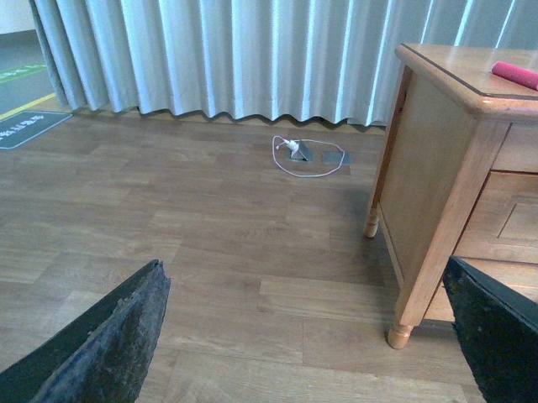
How big is the sideways gap from the hand to the top drawer at pixel (518, 154), and which way?
To be in line with the top drawer at pixel (518, 154), the fingertips should slide 30 centimetres to the right.
Along the gripper's pointing direction, would the top drawer at pixel (518, 154) lie beyond a 20 centimetres advance? Answer yes or no.
Yes.
